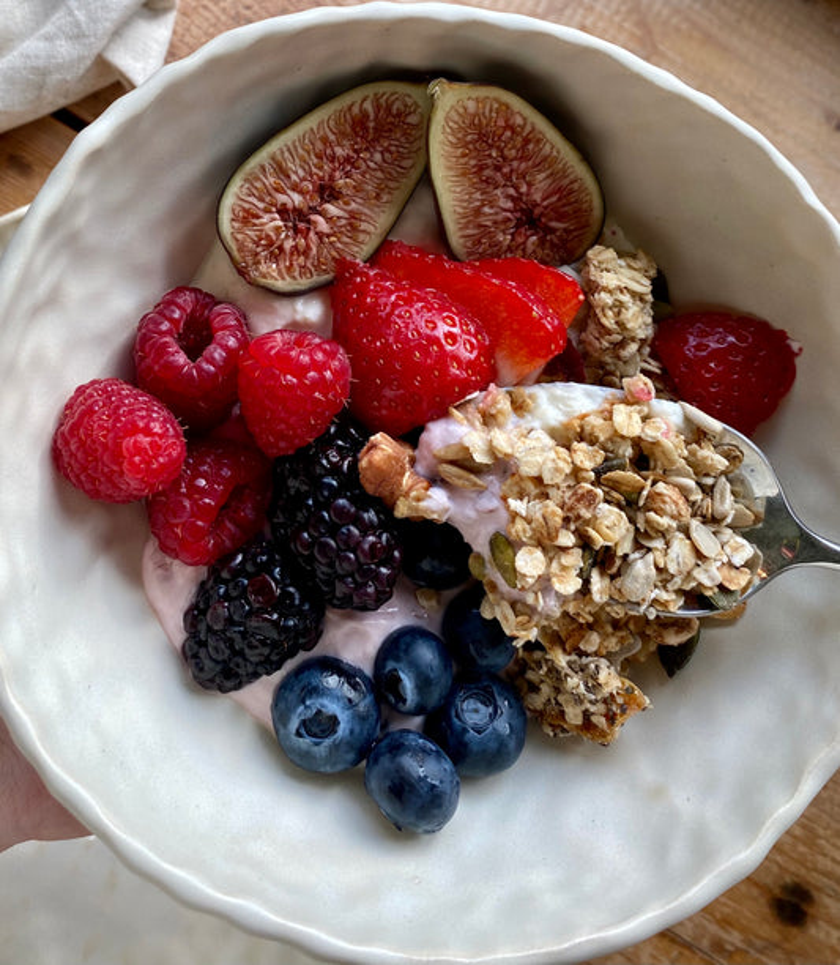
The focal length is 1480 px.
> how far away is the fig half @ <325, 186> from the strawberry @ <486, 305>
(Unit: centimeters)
about 3.5 centimeters
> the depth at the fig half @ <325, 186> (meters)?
about 0.254 meters
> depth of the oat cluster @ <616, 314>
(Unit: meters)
about 0.249 meters
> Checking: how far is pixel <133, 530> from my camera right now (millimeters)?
about 253 millimeters
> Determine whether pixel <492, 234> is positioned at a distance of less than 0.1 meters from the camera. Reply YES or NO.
NO
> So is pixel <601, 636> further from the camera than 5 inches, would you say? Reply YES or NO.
YES
